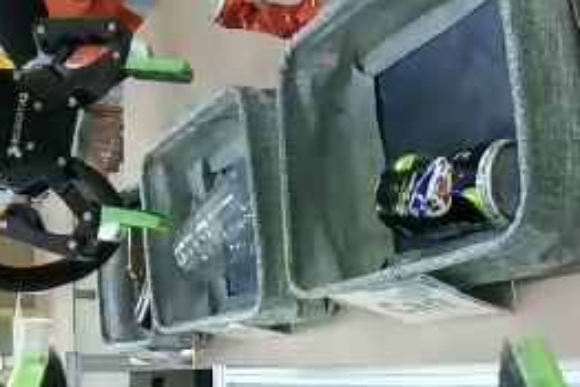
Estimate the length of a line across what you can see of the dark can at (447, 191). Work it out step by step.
True size ~ 4.6 cm
Edges: (445, 155), (450, 223)
Size in pixels = sqrt((450 - 445)**2 + (223 - 155)**2) = 68 px
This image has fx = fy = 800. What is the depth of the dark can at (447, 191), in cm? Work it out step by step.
Depth = focal length * true size / size in pixels = 800 * 4.6 / 68 = 54.1 cm
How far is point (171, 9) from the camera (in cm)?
126.0
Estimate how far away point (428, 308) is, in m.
0.568
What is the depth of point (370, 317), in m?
0.688
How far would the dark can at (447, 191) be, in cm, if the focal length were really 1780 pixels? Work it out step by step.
Depth = focal length * true size / size in pixels = 1780 * 4.6 / 68 = 120.4 cm
